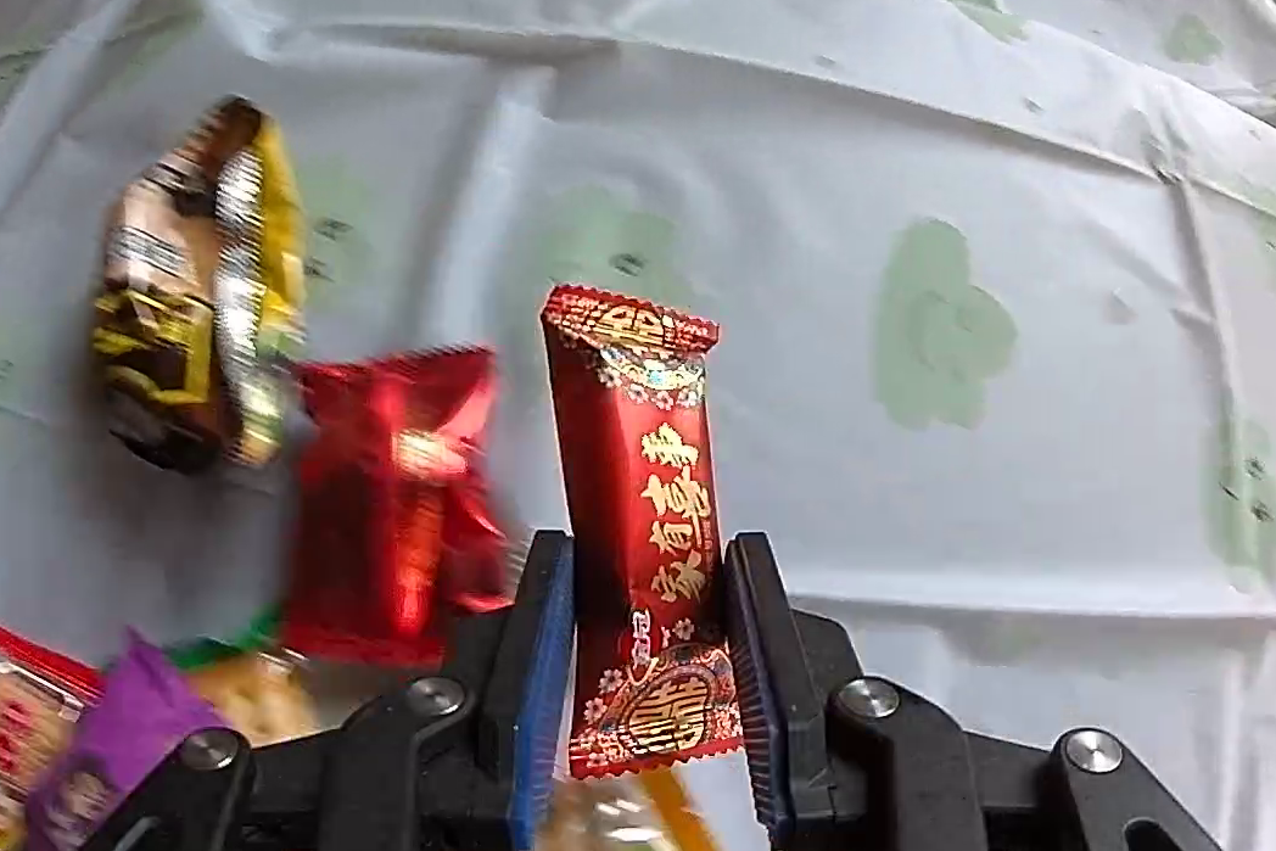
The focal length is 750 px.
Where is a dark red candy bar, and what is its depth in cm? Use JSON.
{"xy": [644, 530], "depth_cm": 11.7}
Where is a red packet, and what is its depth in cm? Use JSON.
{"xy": [397, 494], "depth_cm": 16.0}
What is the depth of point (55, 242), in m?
0.201
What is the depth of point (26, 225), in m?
0.203
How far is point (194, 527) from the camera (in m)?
0.168
